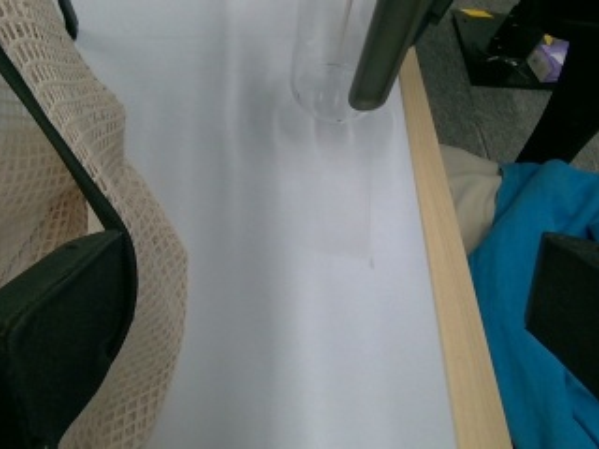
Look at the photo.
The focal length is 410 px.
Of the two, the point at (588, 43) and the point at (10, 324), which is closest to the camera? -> point at (10, 324)
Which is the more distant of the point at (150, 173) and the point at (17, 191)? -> point at (150, 173)
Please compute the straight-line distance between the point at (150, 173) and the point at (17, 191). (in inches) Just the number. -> 3.0
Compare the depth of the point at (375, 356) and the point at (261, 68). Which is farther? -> point at (261, 68)
